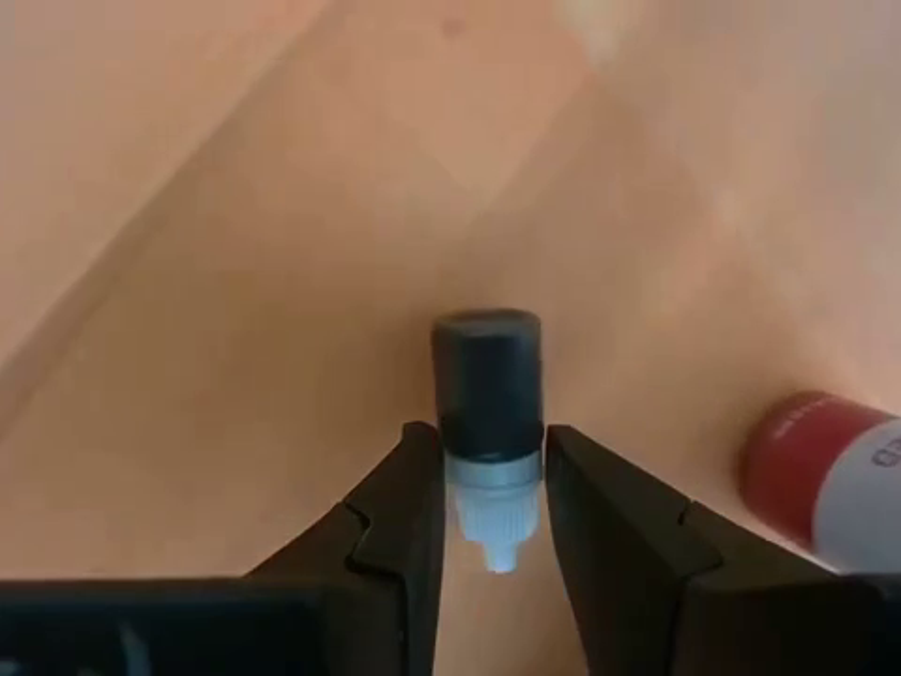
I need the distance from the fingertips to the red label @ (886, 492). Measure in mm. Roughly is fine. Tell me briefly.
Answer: It's 67 mm.
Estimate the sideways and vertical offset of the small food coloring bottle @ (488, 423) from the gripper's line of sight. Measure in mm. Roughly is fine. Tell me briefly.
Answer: You'd go 3 mm to the left and 11 mm up.
